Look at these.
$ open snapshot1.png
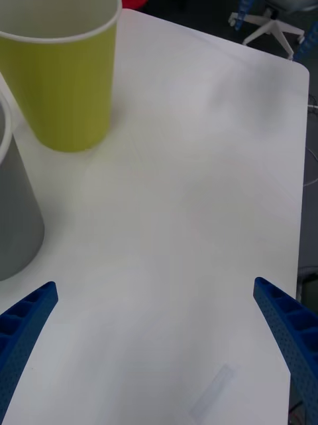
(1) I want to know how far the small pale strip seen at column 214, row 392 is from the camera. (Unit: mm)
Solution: ~357 millimeters
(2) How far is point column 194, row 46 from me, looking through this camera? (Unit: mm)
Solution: ~706 millimeters
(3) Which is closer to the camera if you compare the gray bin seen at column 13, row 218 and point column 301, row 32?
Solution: the gray bin seen at column 13, row 218
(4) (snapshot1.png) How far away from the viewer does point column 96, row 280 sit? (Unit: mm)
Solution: ~404 millimeters
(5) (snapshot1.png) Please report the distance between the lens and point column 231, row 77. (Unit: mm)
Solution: ~667 millimeters
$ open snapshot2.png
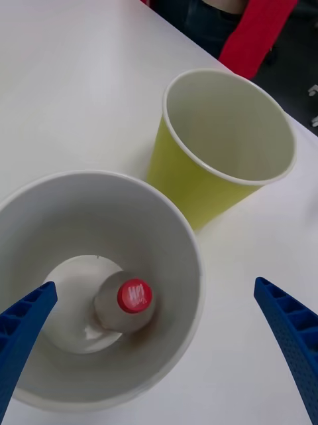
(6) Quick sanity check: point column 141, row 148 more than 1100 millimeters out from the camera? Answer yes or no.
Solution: no
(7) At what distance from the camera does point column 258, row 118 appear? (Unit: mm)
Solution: ~422 millimeters
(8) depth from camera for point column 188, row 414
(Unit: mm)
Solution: ~392 millimeters
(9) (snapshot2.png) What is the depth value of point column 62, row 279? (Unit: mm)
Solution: ~425 millimeters
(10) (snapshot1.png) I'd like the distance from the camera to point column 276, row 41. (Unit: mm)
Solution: ~2085 millimeters
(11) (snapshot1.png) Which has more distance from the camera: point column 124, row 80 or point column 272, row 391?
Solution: point column 124, row 80
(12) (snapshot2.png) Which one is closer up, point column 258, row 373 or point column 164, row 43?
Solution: point column 258, row 373
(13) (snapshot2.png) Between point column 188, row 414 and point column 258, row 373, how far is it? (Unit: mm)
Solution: ~142 millimeters
